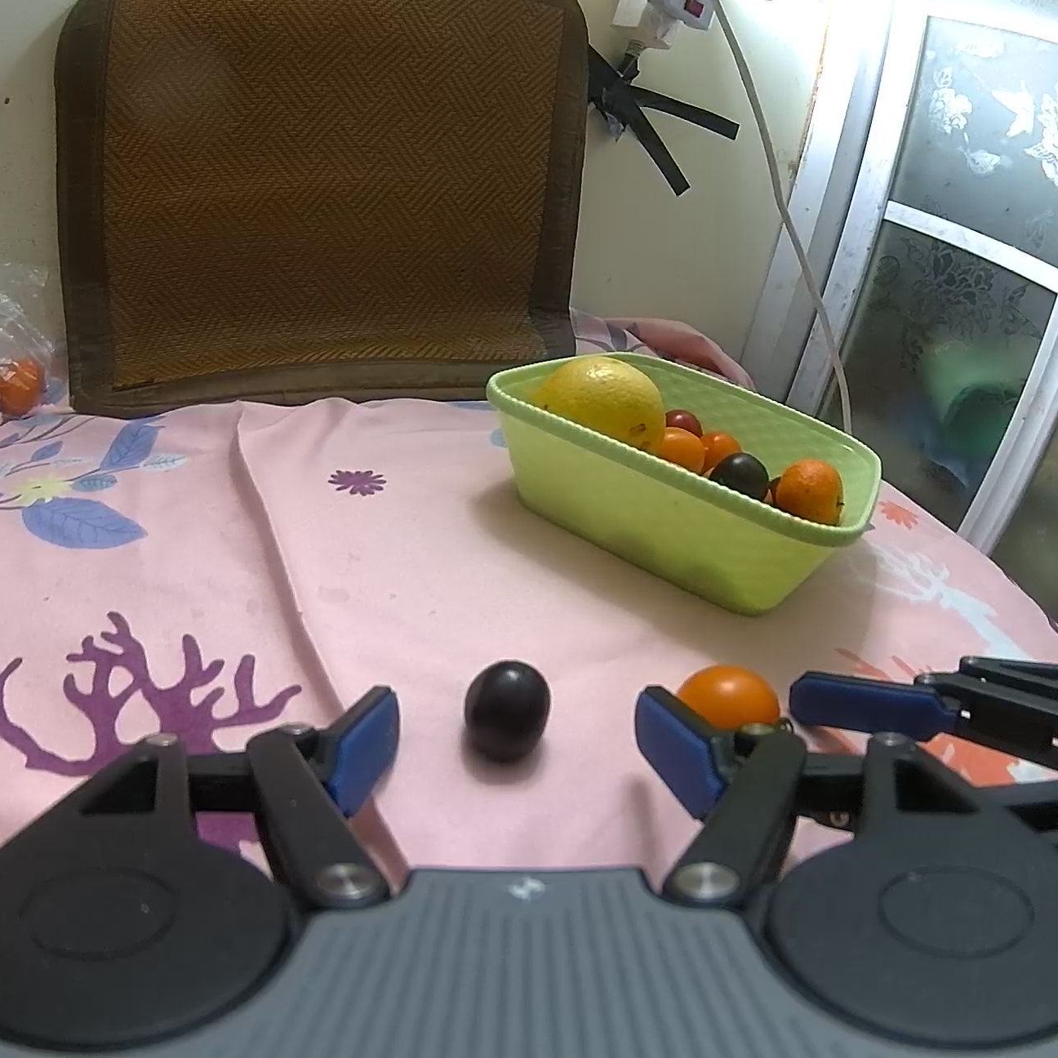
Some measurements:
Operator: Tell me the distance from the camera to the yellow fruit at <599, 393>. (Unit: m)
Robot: 0.249m
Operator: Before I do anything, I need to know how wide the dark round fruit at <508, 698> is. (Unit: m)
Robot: 0.021m
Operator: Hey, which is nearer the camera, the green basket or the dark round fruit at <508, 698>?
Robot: the dark round fruit
